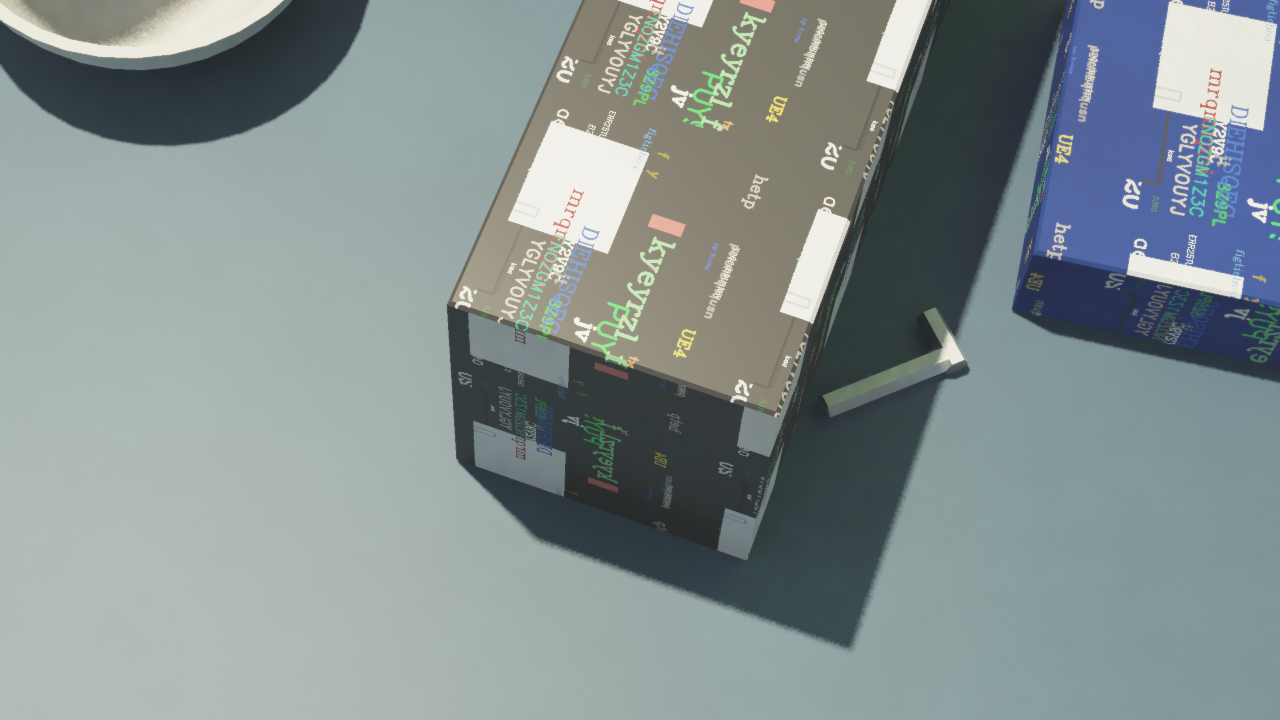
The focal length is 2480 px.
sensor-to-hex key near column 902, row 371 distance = 567mm
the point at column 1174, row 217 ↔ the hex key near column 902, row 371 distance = 70mm
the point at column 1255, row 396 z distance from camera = 574mm
